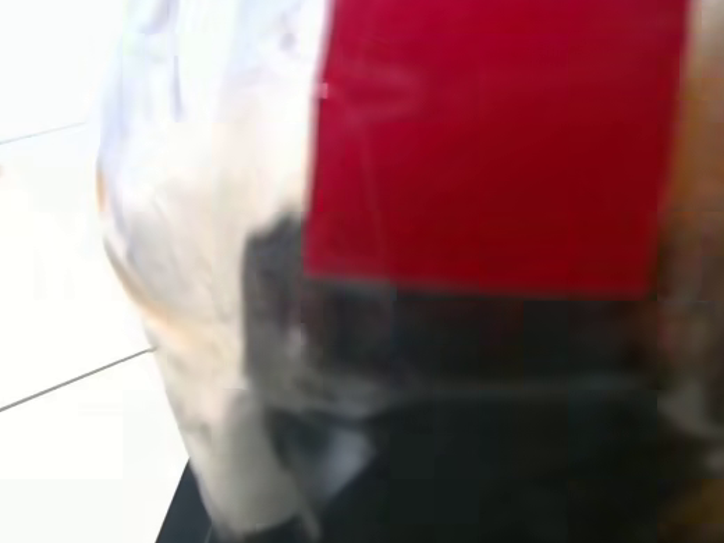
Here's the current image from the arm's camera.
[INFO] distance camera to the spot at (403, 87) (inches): 4.1
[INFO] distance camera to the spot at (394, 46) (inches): 4.3
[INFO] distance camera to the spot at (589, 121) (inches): 3.5
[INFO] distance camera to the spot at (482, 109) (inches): 3.7
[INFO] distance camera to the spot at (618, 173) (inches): 3.5
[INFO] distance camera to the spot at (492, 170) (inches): 3.6
